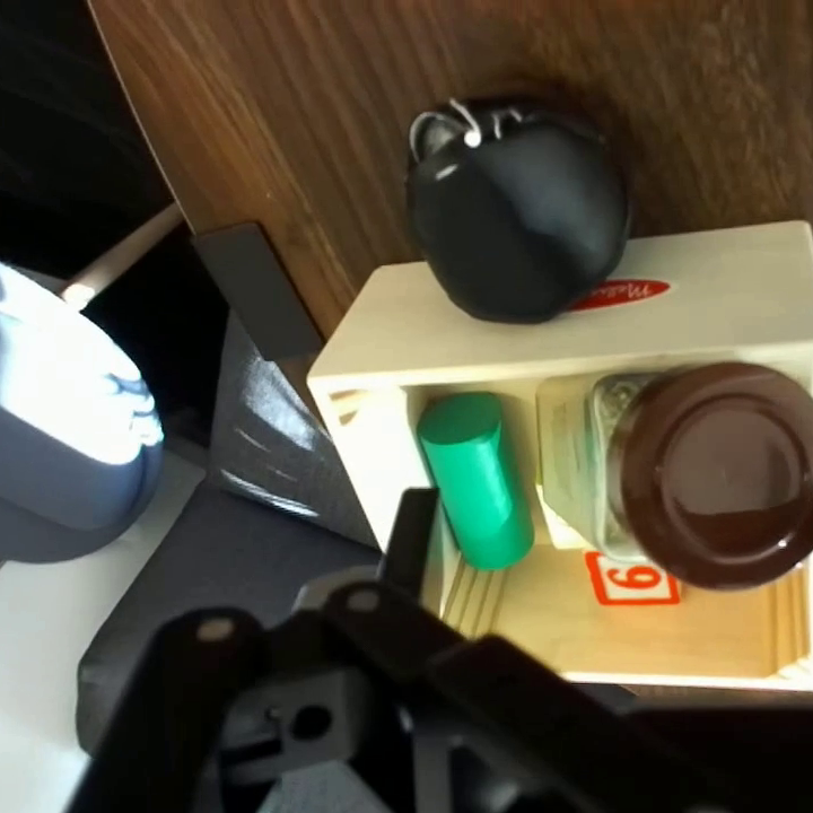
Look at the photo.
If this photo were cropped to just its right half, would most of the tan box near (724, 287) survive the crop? Yes
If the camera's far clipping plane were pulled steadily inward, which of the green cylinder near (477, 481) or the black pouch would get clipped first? The green cylinder
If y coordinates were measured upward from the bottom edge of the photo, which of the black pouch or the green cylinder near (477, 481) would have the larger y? The black pouch
